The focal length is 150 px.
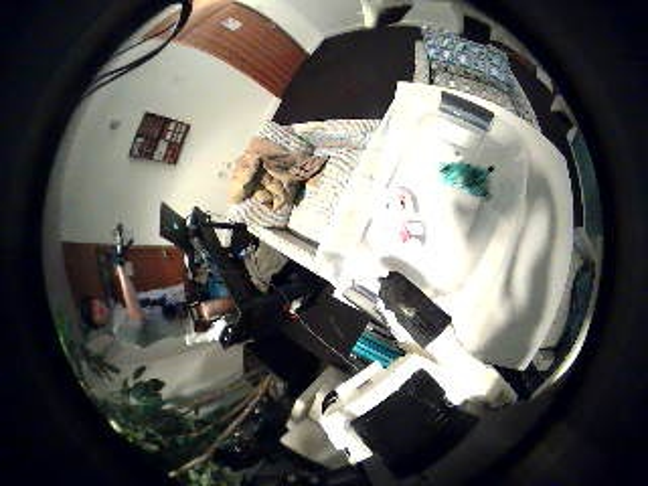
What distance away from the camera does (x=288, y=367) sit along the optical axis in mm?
1109

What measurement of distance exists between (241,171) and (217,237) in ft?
1.729

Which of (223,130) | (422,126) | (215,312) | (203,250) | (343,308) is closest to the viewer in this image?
(422,126)

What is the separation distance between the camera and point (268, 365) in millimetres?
1045

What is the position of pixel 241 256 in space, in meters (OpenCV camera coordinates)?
(-0.817, 0.180, 1.452)

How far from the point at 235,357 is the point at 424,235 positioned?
2.426 meters

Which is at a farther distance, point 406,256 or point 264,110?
point 264,110

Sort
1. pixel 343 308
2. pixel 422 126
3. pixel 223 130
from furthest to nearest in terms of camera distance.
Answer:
pixel 223 130, pixel 343 308, pixel 422 126

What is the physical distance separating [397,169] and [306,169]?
639 mm

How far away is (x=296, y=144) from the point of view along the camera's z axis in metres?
0.875

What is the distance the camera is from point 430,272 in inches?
12.88

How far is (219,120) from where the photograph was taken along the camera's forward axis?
148.5cm

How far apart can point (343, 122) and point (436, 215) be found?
66.4 centimetres

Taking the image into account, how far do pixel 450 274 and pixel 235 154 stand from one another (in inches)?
104.91

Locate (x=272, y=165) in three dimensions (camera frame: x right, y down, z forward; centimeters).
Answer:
(-26.2, -39.6, 74.3)

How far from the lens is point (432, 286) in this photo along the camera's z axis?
0.322 metres

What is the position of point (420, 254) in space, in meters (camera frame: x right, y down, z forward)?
(0.252, 0.039, 0.343)

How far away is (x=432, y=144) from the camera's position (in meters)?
0.319

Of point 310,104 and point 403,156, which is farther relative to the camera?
point 310,104

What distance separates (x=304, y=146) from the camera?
91.4cm

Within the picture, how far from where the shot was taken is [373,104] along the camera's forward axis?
1.205 meters

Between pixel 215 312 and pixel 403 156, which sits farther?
pixel 215 312

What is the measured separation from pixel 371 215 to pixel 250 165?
65.3 cm
